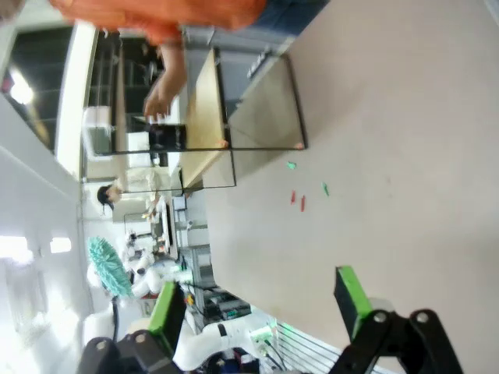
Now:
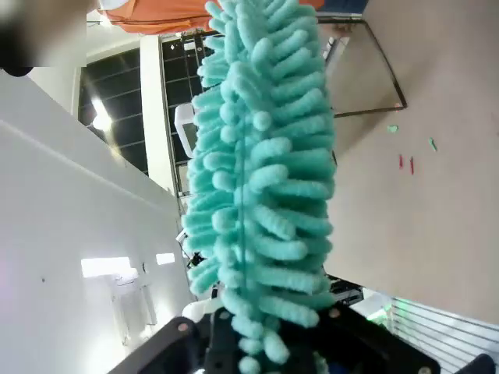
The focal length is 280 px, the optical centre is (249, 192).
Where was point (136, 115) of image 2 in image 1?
[59, 90]
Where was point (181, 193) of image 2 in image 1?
[85, 179]
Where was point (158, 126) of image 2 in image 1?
[75, 106]
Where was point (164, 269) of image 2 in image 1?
[59, 257]
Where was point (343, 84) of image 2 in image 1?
[255, 111]
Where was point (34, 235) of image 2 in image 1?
out of view
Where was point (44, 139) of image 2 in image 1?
out of view
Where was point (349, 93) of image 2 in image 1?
[258, 121]
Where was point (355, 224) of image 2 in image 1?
[245, 245]
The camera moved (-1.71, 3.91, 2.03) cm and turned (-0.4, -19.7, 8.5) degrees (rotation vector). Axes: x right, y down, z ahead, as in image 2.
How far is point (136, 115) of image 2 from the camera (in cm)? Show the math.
Same point in image 1: (59, 90)
Lens distortion: too large to triangulate
Depth by eye ≈ 568.2 cm
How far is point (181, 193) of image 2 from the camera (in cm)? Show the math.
Same point in image 1: (85, 179)
Lens distortion: too large to triangulate
Depth by eye ≈ 578.2 cm
